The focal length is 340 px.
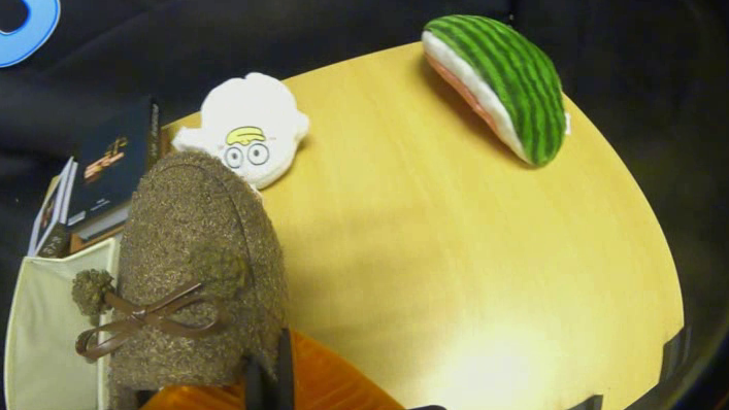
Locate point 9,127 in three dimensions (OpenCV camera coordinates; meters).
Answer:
(-0.889, -0.238, 0.484)

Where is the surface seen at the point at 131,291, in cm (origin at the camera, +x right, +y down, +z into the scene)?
(-9.1, 4.2, 10.9)

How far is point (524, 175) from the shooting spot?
0.427 metres

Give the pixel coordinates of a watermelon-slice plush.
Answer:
(499, 86)

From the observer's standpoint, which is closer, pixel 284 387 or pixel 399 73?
pixel 284 387

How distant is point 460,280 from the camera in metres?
0.370

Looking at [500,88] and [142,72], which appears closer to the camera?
[500,88]

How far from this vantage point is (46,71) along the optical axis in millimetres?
454

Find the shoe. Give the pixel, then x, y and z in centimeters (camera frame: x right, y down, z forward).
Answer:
(201,266), at (-6.0, 2.8, 11.6)

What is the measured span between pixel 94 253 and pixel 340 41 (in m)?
0.726

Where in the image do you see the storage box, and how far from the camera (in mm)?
(50, 338), 259 mm

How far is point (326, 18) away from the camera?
25.95 inches

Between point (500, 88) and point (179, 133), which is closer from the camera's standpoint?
point (500, 88)

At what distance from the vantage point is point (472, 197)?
426 mm

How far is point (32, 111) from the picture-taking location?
1.645 ft

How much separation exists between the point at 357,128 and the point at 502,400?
18.88 inches

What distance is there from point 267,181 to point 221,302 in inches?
14.59

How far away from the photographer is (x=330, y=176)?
1.591 ft

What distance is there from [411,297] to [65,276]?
0.441m

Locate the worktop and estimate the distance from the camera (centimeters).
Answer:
[450,244], 39.7 centimeters

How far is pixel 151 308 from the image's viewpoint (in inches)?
4.02

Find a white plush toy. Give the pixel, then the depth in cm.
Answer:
(245,130), 42.3 cm
